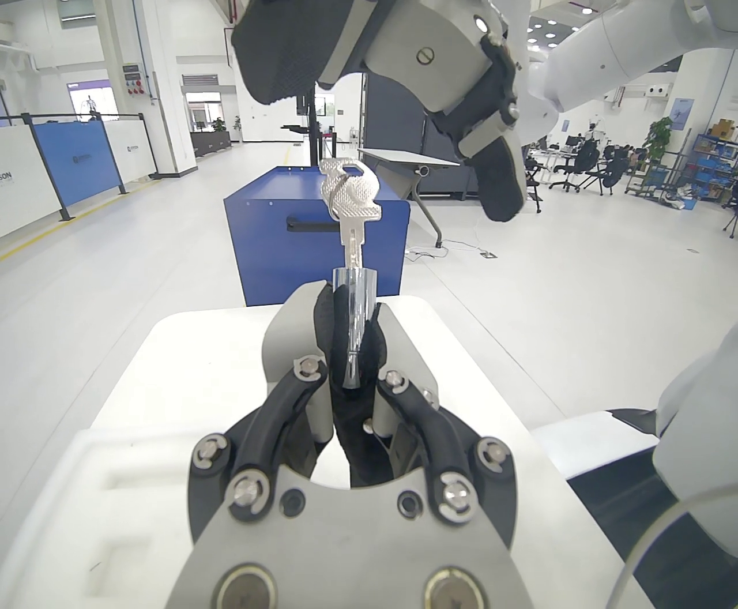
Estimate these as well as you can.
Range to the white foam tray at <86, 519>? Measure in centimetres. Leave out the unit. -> 24.0
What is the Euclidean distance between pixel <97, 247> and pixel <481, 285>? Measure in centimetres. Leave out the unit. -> 343.1
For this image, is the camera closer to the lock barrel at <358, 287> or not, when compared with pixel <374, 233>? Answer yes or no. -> yes
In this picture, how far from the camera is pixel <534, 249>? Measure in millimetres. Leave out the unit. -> 2791
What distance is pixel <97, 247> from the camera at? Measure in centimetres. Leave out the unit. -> 246.4
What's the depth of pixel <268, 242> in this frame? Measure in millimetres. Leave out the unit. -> 632
